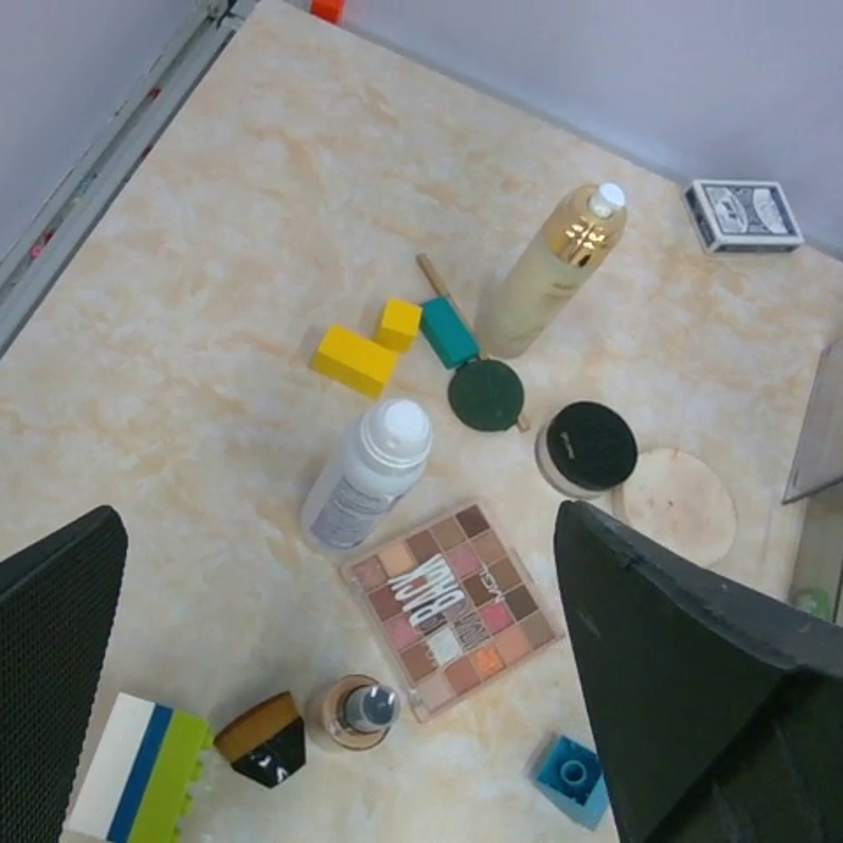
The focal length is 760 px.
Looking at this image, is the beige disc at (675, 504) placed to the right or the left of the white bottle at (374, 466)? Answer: right
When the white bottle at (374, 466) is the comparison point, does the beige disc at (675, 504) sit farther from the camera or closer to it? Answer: farther
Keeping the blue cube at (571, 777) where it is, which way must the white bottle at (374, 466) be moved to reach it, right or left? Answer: right
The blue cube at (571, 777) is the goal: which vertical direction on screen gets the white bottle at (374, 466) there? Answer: down
